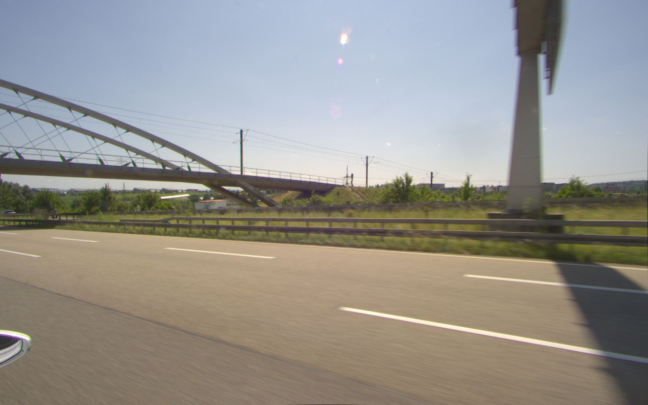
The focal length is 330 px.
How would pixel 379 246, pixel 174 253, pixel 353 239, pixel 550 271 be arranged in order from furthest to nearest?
pixel 353 239 > pixel 379 246 > pixel 174 253 > pixel 550 271

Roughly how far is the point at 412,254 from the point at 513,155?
5.82 meters

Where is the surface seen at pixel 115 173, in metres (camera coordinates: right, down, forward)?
(-24.18, -3.93, 38.43)

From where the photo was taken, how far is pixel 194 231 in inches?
820

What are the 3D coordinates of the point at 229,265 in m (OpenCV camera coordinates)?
(-2.68, 1.55, 9.33)

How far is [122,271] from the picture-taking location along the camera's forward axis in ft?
27.8

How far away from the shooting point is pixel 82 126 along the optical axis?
3490cm

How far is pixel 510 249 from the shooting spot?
1142cm

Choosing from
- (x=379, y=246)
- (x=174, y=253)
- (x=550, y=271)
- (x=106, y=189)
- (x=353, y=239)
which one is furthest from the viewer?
(x=106, y=189)

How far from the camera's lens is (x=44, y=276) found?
7.75m

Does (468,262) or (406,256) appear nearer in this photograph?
(468,262)

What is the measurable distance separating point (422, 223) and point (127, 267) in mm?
10291

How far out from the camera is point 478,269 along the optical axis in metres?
8.85

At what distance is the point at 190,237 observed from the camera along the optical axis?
64.3ft

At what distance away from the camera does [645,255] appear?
1005cm

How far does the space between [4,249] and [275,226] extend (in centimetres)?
1208

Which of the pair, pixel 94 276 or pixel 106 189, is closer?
pixel 94 276

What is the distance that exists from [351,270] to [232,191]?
167ft

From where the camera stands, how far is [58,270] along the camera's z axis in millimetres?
8482

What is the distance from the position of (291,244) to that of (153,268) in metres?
7.19

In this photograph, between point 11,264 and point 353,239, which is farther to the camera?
point 353,239

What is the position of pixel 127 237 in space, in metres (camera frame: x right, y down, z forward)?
(-11.71, 1.63, 19.66)

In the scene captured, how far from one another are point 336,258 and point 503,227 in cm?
718
